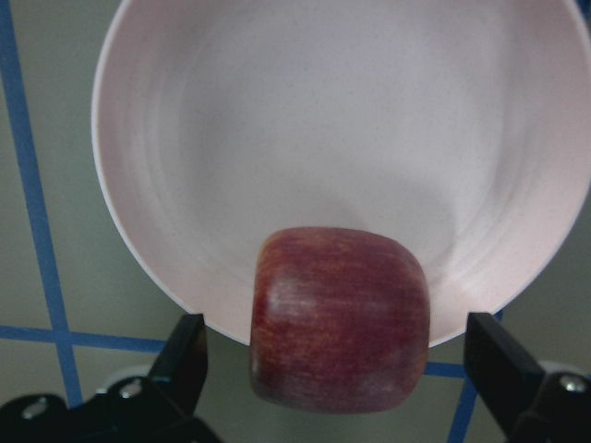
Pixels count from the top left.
Q1. Is point [240, 279] less than 50cm from the camera?
A1. Yes

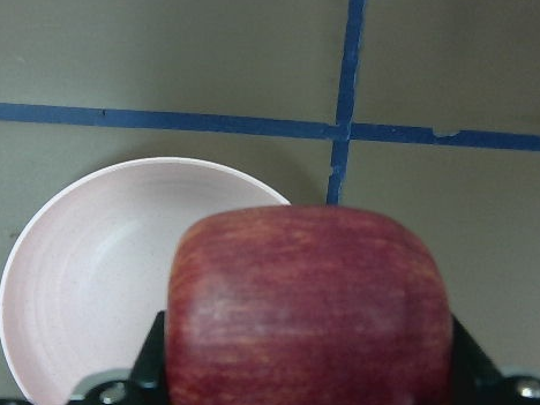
Q2. Is point [70, 239] less than 42cm from the camera?
A2. Yes

